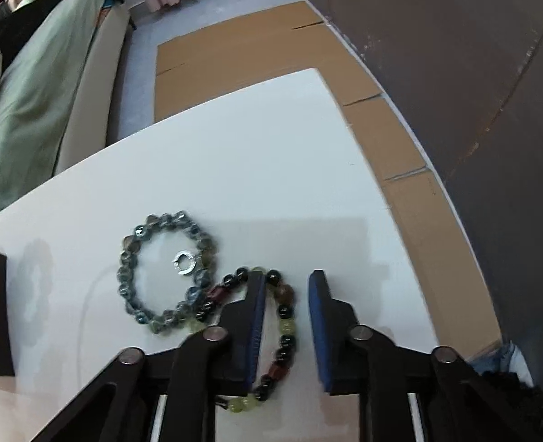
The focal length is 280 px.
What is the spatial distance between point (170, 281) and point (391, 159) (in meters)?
0.620

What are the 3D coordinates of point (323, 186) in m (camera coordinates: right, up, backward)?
(0.027, 0.018, -0.145)

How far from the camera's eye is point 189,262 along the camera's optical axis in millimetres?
146

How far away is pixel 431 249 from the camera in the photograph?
21.18 inches

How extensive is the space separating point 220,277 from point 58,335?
0.137 m

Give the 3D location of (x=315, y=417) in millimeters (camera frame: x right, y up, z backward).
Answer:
(20, -94, -108)

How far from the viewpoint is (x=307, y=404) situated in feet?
0.365

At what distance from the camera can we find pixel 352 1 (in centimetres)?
61.8

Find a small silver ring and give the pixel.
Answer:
(185, 263)

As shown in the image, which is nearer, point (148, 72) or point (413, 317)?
point (413, 317)

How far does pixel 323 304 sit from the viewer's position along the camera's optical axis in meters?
0.096

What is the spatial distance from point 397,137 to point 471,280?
0.399 meters

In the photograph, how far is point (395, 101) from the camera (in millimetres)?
668

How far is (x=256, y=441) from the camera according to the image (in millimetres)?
109

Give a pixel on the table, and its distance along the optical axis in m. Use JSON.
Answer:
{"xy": [235, 151], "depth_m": 0.163}

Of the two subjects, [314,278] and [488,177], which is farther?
[488,177]

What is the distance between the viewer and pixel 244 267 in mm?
137

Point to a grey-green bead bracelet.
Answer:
(128, 278)

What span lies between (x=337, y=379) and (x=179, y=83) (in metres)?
0.998
